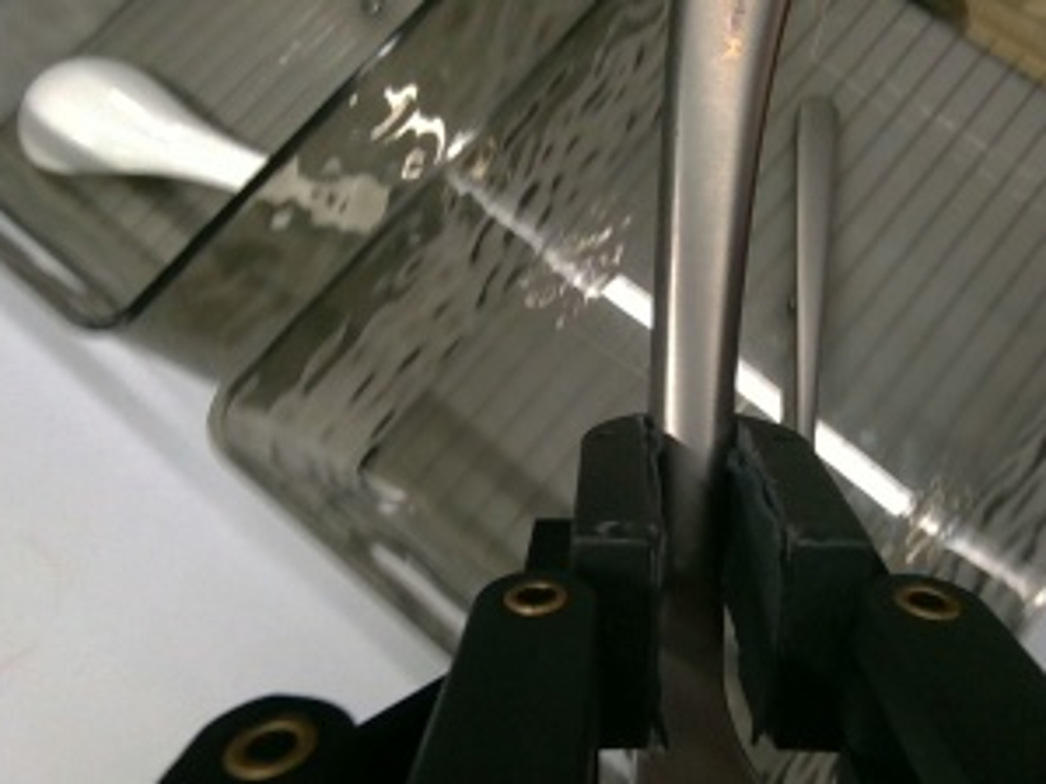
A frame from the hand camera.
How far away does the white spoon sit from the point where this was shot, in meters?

0.240 metres

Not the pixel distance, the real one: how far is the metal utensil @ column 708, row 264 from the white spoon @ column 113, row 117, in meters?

0.240 metres

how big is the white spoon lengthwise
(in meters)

0.061 metres

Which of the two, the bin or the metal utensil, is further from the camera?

the bin

